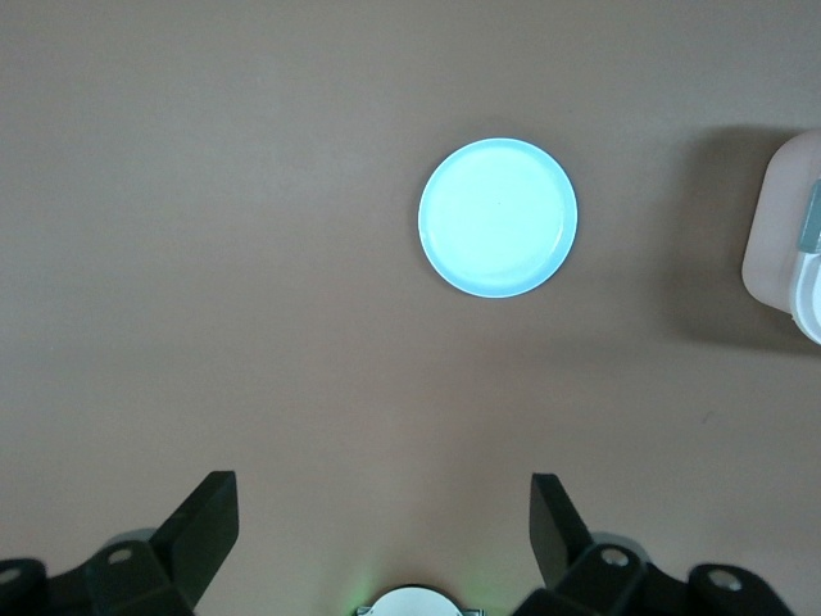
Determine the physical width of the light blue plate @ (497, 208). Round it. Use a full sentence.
The light blue plate @ (497, 208) measures 18 centimeters across.

